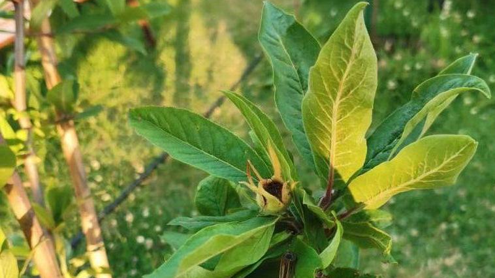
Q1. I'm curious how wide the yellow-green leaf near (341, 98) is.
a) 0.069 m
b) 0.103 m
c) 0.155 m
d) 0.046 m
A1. d) 0.046 m

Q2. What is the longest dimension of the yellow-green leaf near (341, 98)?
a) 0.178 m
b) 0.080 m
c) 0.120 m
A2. c) 0.120 m

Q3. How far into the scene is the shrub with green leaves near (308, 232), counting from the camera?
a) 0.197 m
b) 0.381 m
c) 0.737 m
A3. c) 0.737 m

